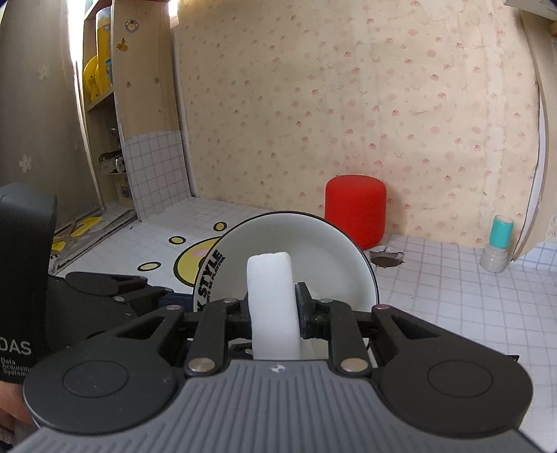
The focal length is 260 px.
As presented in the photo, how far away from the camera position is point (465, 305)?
0.196m

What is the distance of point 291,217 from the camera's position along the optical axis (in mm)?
156

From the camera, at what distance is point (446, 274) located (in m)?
0.245

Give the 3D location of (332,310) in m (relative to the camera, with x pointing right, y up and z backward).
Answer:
(0.019, -0.029, -0.088)

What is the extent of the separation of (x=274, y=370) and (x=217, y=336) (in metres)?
0.022

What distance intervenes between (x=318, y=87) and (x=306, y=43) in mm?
65

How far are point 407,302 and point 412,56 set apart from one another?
0.275 meters

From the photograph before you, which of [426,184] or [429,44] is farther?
[426,184]

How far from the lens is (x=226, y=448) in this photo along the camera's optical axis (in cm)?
3.2

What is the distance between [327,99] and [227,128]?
17.7 cm

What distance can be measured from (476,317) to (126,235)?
496mm

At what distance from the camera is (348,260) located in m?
0.157

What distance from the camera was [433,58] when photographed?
8.52 inches

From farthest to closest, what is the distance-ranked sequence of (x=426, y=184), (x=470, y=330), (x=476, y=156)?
(x=426, y=184) > (x=476, y=156) > (x=470, y=330)

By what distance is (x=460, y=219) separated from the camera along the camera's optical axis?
0.282m

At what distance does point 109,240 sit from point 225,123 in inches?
11.03

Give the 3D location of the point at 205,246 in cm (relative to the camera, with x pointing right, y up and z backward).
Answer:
(-9.9, -2.5, -34.0)

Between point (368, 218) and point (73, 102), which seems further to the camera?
point (73, 102)

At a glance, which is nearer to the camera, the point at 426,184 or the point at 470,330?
the point at 470,330

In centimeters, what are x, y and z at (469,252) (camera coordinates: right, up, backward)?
(24.8, -3.2, -27.4)

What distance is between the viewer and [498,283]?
21.0cm

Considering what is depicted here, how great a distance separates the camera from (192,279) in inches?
10.89

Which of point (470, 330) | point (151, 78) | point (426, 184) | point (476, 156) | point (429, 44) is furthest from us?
point (151, 78)
